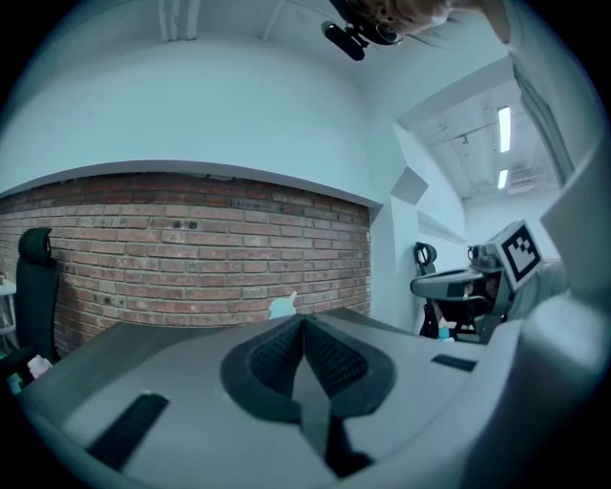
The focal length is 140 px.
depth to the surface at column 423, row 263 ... 0.742 metres
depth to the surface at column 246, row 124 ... 0.512 metres
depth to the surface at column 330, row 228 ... 0.830 metres
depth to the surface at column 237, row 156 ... 0.491 metres
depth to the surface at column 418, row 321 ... 0.893 metres
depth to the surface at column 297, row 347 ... 0.095 metres
